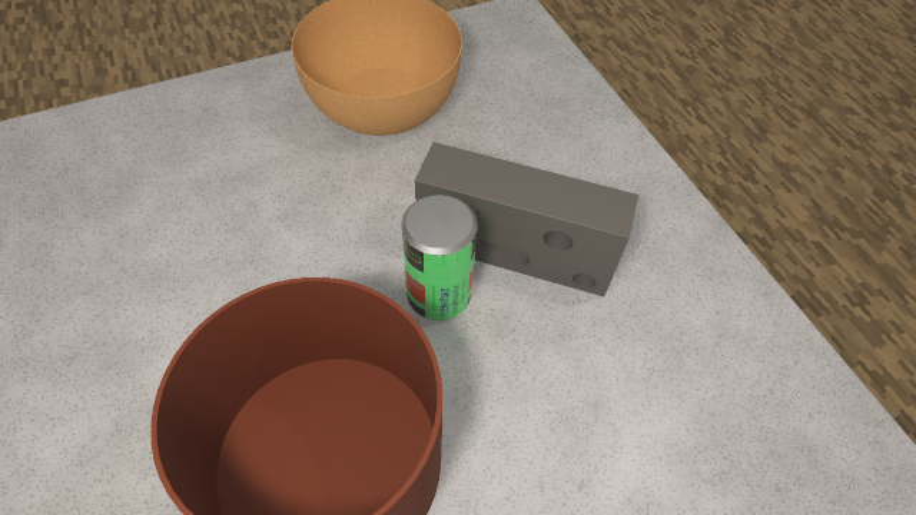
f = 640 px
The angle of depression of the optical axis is 55°.
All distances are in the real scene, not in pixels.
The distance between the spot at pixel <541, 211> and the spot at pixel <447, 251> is 10.5 cm.
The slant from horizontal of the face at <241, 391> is 90°.
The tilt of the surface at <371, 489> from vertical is 90°.
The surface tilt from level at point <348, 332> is 90°.
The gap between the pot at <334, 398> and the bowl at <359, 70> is 25.7 cm.
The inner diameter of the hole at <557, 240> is 2.9 cm.
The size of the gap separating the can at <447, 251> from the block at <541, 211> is 1.9 cm.
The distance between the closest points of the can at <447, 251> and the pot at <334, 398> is 6.3 cm.
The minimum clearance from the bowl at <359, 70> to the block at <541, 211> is 8.5 cm.
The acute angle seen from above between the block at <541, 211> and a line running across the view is 18°.
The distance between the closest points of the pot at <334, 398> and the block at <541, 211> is 14.4 cm.
